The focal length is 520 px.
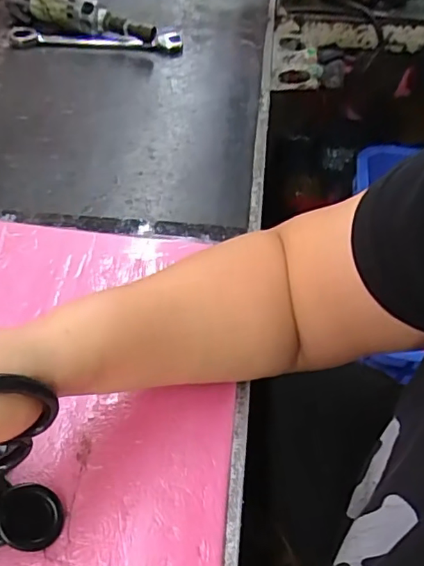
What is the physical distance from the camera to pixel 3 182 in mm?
550

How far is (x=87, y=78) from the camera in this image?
2.330 feet

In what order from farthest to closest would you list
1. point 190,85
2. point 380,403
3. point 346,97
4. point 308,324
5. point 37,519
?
point 346,97, point 190,85, point 380,403, point 308,324, point 37,519

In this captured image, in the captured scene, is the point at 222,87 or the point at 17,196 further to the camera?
the point at 222,87

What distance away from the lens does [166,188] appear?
564mm

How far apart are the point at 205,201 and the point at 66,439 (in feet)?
0.964

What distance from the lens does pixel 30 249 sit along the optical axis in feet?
1.570

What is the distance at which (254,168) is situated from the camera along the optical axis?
23.81 inches

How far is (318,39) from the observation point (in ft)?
2.693

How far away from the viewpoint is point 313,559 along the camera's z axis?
0.475 m

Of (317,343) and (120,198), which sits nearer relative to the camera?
(317,343)

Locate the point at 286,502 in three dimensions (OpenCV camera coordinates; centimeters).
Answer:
(7.5, 21.9, 49.5)

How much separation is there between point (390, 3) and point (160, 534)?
794mm

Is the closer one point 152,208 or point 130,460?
point 130,460

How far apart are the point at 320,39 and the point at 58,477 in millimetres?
701

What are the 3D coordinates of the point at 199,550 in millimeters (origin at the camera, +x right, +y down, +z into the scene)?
(-7, 167, 298)

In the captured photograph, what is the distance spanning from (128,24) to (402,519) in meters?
0.691

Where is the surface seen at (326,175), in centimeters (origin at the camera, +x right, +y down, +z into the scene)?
(22.6, -20.0, 121.2)

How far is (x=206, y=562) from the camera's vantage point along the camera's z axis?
293 millimetres

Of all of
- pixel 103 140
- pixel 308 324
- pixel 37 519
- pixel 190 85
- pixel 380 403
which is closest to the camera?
pixel 37 519

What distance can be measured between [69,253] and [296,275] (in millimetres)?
223

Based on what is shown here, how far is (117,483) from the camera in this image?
1.055 ft

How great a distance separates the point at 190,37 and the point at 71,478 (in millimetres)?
648
